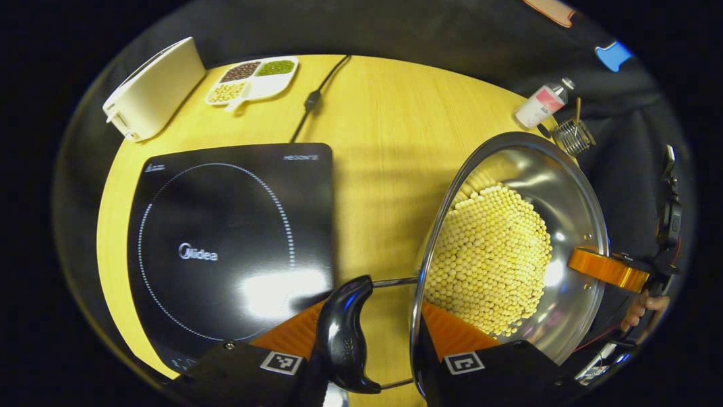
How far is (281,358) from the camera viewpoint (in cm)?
6.3

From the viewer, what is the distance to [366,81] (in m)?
0.33

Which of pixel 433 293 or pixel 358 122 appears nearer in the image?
pixel 433 293

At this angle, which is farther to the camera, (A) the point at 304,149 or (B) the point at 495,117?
(B) the point at 495,117

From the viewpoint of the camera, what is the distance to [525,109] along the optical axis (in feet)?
1.04

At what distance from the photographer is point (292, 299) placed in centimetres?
16.5

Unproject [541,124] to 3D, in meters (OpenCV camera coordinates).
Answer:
(0.476, -0.249, 0.387)

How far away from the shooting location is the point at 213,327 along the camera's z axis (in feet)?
0.45

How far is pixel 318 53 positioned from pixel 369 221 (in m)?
0.41

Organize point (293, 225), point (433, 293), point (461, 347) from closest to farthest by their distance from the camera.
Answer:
1. point (461, 347)
2. point (433, 293)
3. point (293, 225)

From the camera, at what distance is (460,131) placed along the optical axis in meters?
0.32

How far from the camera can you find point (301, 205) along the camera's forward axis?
0.20 m

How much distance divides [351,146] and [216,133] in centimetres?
21.2

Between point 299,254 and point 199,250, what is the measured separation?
10.4 cm

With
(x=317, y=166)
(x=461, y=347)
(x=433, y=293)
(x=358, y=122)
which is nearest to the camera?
(x=461, y=347)

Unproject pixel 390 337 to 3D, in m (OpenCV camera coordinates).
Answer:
(0.031, 0.174, 0.201)

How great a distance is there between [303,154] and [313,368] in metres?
0.21

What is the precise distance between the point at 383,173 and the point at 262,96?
0.24 m

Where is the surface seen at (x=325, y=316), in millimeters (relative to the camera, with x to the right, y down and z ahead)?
(-21, 69, 101)

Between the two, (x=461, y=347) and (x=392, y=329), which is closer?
(x=461, y=347)

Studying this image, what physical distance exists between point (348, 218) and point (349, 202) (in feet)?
0.07

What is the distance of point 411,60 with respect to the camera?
371 mm

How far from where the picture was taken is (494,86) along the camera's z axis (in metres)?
0.41
